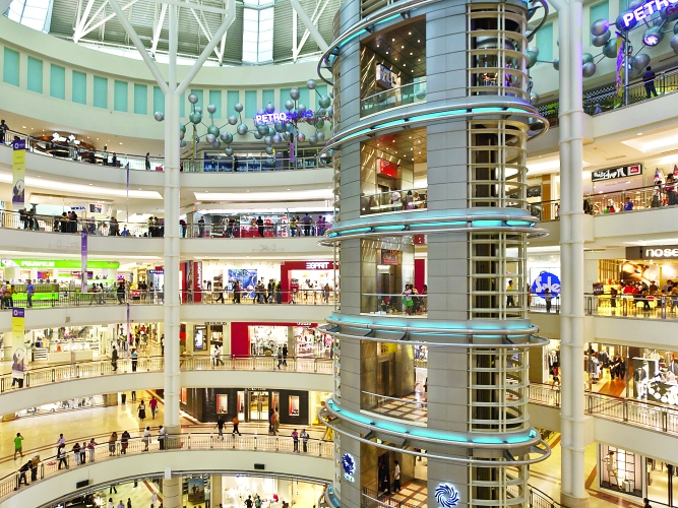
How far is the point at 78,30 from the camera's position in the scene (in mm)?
29820

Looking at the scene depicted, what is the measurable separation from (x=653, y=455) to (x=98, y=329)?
30896 millimetres

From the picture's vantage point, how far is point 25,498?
20.1 m

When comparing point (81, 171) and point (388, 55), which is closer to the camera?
point (388, 55)

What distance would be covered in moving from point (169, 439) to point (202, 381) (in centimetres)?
330

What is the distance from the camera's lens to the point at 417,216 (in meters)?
14.2

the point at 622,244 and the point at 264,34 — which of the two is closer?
the point at 622,244

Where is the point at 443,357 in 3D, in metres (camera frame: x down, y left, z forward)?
(2.71, -2.72, 14.09)

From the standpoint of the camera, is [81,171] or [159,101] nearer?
[81,171]

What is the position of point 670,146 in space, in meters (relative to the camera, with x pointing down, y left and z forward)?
(-3.93, -12.08, 20.15)

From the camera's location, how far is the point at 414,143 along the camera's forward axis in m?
17.5

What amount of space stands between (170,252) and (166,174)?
4028 mm

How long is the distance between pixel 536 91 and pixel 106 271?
3005 cm

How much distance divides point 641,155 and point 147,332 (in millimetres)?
30968

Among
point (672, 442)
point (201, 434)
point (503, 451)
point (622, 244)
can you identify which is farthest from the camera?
point (201, 434)

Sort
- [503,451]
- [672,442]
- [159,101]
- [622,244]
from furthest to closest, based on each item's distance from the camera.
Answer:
[159,101], [622,244], [672,442], [503,451]

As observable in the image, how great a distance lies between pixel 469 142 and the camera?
14.0 metres

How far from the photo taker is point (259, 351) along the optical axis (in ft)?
107

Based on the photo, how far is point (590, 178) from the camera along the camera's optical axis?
24015 mm

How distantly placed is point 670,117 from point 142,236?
23604 mm

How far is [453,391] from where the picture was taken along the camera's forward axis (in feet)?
45.7

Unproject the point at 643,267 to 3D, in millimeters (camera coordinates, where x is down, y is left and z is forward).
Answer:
(597, -13238, 23930)

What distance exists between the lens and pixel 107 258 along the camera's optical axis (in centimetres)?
2890
